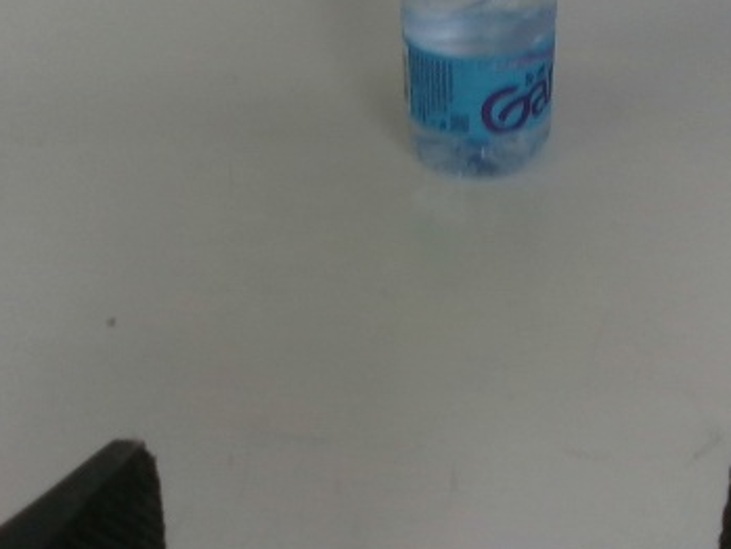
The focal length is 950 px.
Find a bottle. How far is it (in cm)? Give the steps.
Position in the image: (478, 30)
Opposite edges: (401, 25), (556, 25)
Apparent span = 556 - 401 = 155 px
Real span ≈ 6.7 cm
Depth = focal length · real span / apparent span = 950 · 6.7 / 155 = 41.1 cm
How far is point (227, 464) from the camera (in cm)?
30.1
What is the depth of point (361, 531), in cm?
27.8
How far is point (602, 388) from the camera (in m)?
0.320
